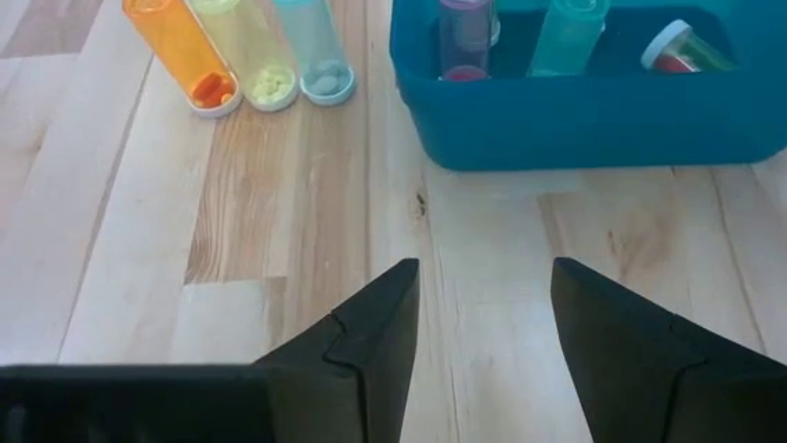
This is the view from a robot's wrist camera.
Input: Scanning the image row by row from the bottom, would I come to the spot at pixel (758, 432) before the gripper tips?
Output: yes
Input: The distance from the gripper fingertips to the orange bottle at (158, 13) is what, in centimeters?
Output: 17.4 cm
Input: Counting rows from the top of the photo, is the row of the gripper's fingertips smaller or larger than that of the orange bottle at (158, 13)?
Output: larger
